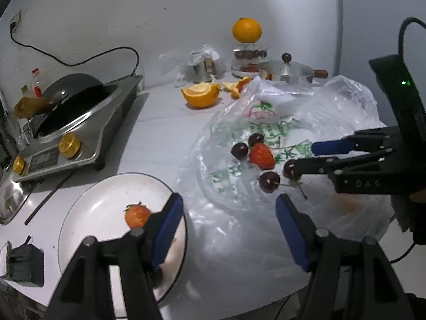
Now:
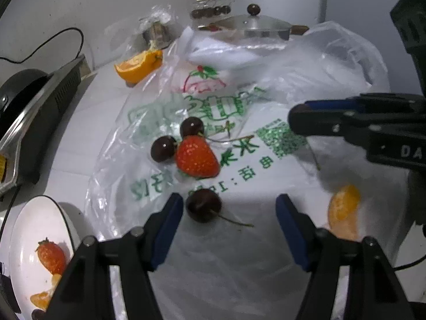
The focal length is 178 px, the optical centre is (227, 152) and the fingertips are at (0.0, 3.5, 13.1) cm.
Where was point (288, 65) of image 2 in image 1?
[314, 104]
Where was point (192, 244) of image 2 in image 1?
[262, 206]
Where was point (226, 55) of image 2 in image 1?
[278, 96]
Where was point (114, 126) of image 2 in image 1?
[201, 133]
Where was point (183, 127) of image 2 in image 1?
[251, 139]
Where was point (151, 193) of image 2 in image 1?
[230, 177]
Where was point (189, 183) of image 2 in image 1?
[257, 172]
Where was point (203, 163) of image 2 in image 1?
[268, 159]
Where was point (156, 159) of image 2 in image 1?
[235, 156]
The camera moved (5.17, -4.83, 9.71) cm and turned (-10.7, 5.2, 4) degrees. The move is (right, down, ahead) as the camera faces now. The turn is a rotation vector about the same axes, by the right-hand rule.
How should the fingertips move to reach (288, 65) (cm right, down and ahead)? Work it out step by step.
Same point in image 1: (314, 104)
Lens distortion: too large to triangulate
Depth: about 17.8 cm
Right of the camera: about 7.0 cm
Down from the camera: about -9.9 cm
From the fingertips = (right, down, depth) - fingertips = (7.0, -9.9, 17.8) - (0.0, 3.5, 13.1) = (7.0, -13.4, 4.7) cm
Would the fingertips close on that exact spot? no
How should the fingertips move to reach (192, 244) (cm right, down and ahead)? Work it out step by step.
Same point in image 1: (262, 206)
Lens distortion: too large to triangulate
Depth: about 11.9 cm
Right of the camera: about -2.7 cm
Down from the camera: about 6.9 cm
From the fingertips = (right, down, depth) - fingertips = (-2.7, 6.9, 11.9) - (0.0, 3.5, 13.1) = (-2.7, 3.4, -1.2) cm
Would the fingertips close on that exact spot? no
